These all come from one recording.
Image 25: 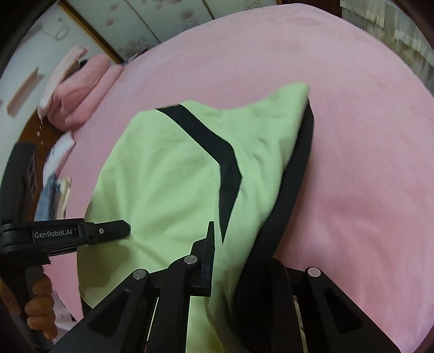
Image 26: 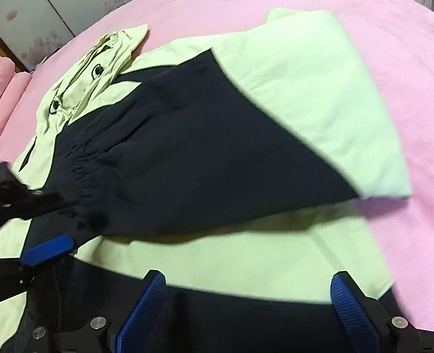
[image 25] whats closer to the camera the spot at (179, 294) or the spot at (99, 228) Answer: The spot at (179, 294) is the nearer one.
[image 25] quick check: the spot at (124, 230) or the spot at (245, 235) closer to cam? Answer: The spot at (245, 235) is nearer.
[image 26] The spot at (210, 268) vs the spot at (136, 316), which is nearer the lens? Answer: The nearer one is the spot at (136, 316).
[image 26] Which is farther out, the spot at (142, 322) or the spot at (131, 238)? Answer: The spot at (131, 238) is further away.
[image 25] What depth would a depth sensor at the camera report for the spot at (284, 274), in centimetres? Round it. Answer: 7 cm or so.
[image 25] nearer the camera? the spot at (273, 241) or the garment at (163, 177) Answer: Should be the spot at (273, 241).
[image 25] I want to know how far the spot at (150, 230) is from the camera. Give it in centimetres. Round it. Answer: Looks like 19 cm.
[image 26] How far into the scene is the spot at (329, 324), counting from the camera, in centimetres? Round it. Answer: Depth: 10 cm.
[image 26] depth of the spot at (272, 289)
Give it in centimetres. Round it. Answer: 12 cm, roughly.
